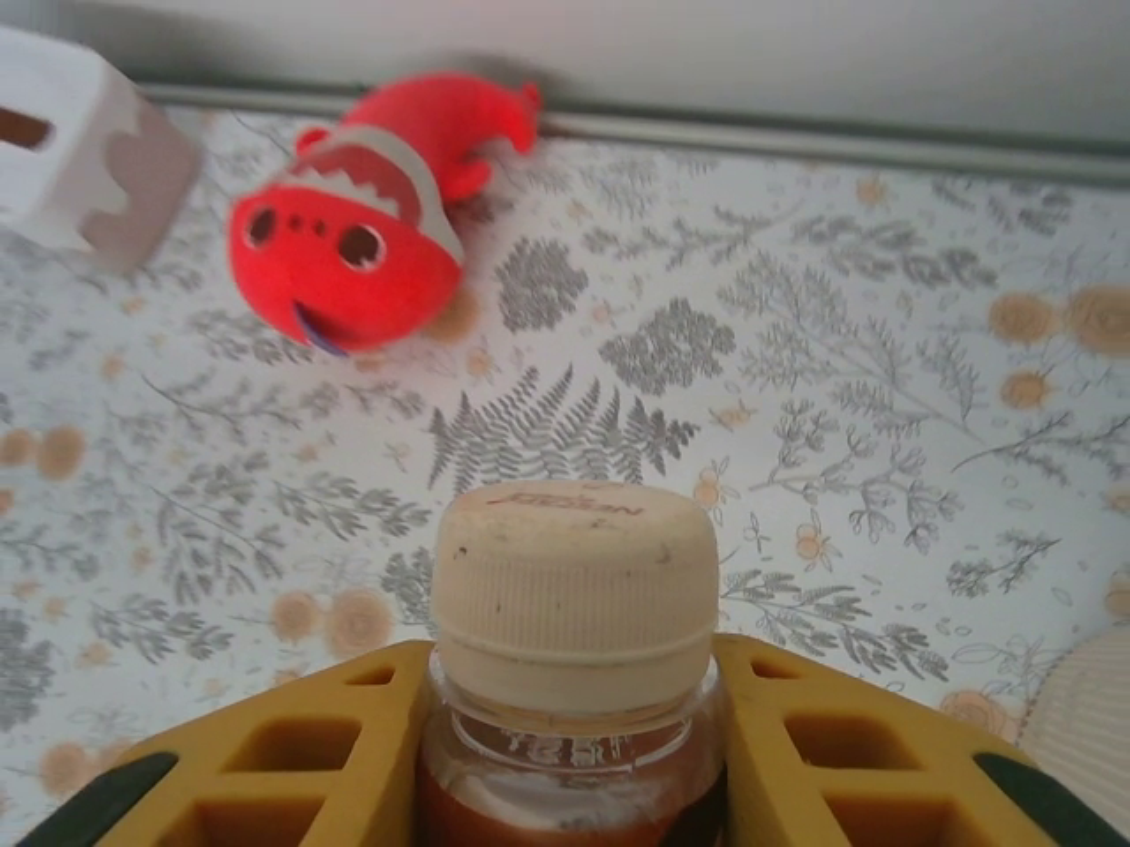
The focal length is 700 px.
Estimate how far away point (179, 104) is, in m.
0.539
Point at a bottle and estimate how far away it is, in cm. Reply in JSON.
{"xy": [574, 733], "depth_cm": 7.0}
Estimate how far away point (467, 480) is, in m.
0.406
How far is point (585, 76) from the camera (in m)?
0.461
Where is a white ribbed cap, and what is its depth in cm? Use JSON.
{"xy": [574, 590], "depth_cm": 7.0}
